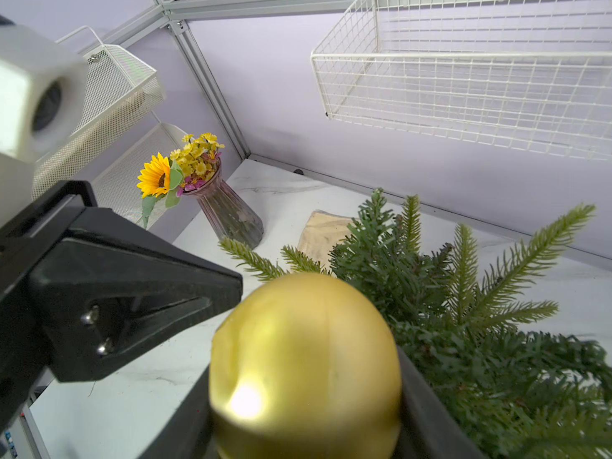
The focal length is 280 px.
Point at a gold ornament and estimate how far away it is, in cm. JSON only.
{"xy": [306, 385], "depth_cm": 6.8}
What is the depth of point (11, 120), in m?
0.07
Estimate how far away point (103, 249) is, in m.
0.12
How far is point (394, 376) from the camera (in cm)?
7.4
